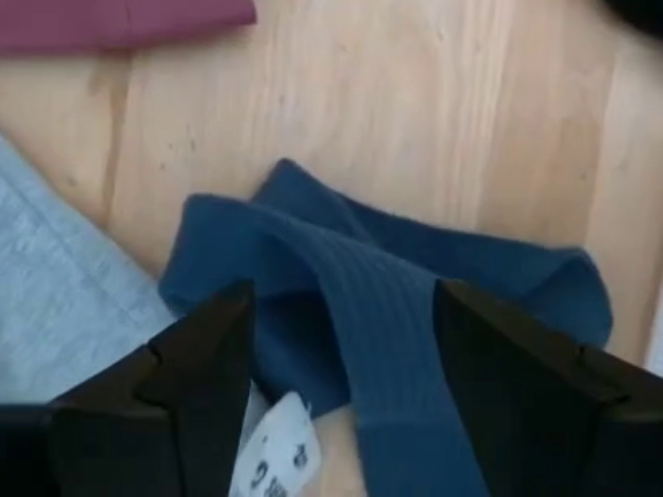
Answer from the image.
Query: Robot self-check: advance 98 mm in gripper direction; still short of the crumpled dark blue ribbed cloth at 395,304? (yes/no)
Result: No
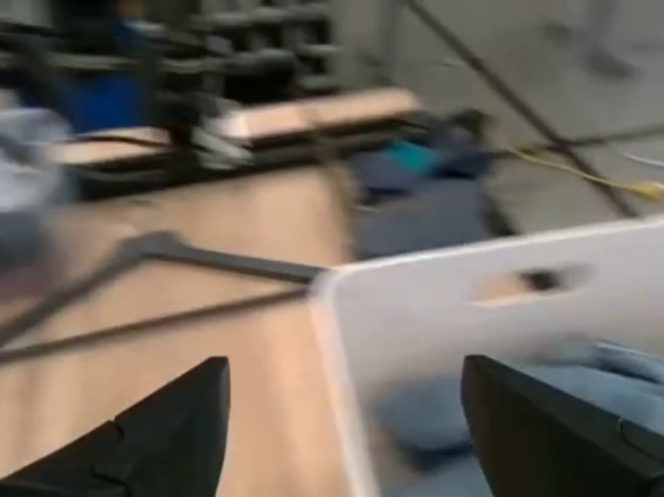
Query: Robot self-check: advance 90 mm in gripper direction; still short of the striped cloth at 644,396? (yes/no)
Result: Yes
